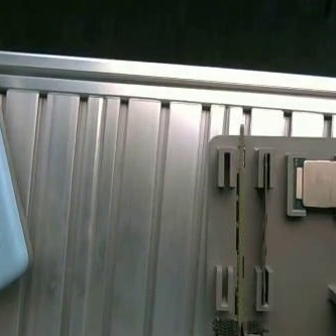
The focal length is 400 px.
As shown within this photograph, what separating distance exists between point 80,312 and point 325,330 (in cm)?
23.4

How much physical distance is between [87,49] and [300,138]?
1027 mm

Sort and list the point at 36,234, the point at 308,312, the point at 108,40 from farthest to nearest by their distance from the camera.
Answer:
the point at 108,40, the point at 36,234, the point at 308,312

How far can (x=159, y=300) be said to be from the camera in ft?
1.241

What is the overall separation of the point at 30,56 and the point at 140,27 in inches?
36.02

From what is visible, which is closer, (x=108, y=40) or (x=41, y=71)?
(x=41, y=71)

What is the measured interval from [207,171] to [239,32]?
3.162ft

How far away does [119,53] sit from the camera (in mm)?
1258

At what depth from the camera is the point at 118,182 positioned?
15.42 inches

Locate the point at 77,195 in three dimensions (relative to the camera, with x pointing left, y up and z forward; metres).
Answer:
(0.085, -0.027, 0.395)

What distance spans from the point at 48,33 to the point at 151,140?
1.034 meters

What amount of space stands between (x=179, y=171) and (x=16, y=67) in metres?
0.187

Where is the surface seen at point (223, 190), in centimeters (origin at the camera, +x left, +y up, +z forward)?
(-5.3, -2.1, 37.4)

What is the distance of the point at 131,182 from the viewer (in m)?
0.390

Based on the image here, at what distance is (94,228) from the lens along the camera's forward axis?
0.391m

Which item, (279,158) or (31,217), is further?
(31,217)

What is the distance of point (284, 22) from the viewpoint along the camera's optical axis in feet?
3.993

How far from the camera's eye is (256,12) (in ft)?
4.029

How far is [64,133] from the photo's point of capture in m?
0.399

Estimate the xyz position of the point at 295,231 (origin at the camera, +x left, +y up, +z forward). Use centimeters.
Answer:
(-12.0, -6.0, 36.3)

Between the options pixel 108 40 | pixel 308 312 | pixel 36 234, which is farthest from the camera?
pixel 108 40

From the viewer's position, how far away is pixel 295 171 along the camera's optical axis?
14.05 inches

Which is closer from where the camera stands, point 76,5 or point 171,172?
point 171,172
